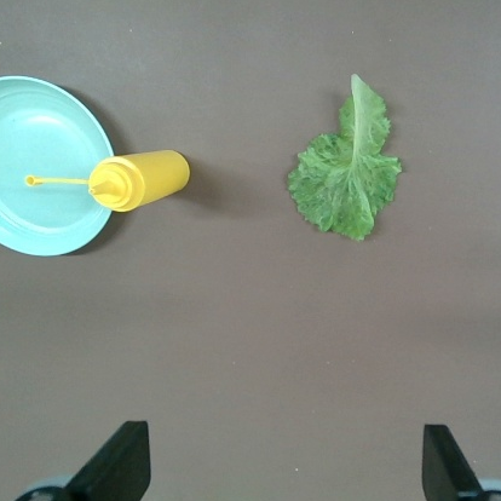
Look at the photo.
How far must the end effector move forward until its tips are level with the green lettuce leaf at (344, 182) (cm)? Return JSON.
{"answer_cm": 37.2}
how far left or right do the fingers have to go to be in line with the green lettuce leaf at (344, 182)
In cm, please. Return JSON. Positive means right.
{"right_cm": 4.0}
